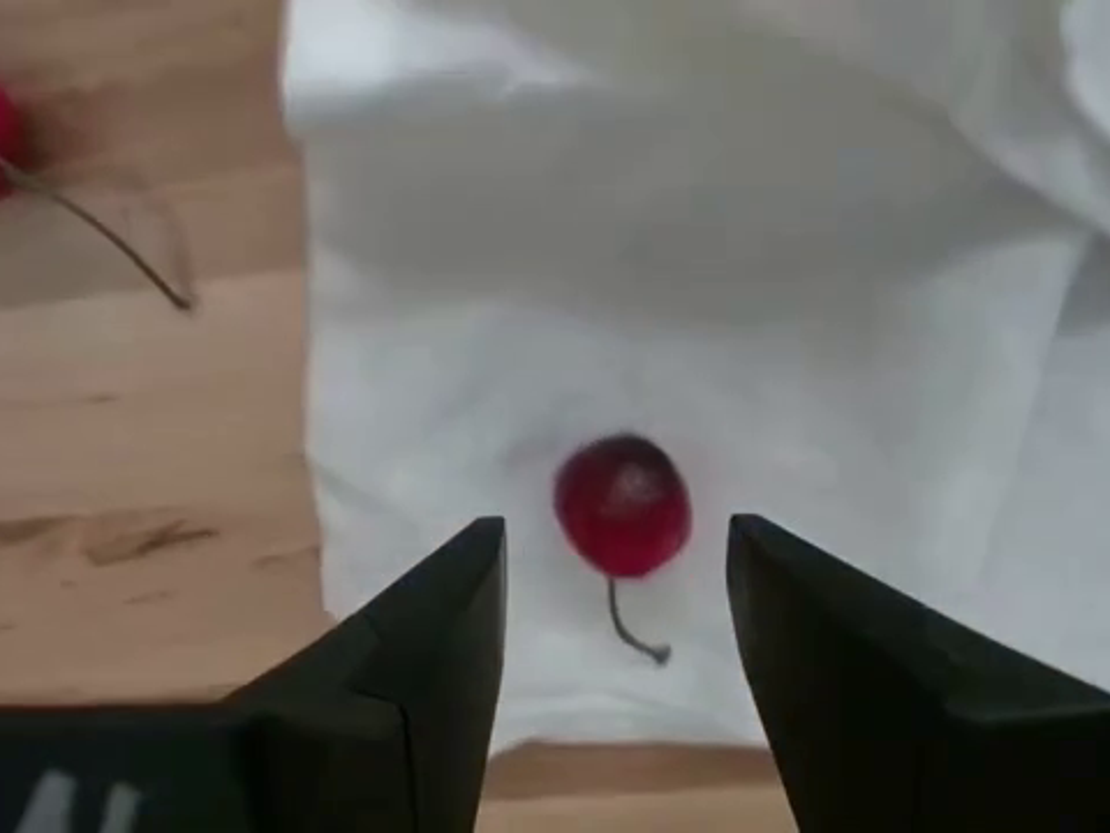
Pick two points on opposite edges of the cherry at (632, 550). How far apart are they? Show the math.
Real span ~ 1.7 cm
Edges: (597, 568), (690, 522)
Apparent span = sqrt((690 - 597)**2 + (568 - 522)**2) = 104 px
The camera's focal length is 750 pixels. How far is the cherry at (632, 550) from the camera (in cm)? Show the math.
Depth = focal length * real span / apparent span = 750 * 1.7 / 104 = 12.3 cm
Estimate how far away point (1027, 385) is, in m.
0.128
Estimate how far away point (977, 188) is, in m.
0.115
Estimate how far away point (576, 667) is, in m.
0.157
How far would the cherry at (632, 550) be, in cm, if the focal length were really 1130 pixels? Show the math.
Depth = focal length * real span / apparent span = 1130 * 1.7 / 104 = 18.5 cm
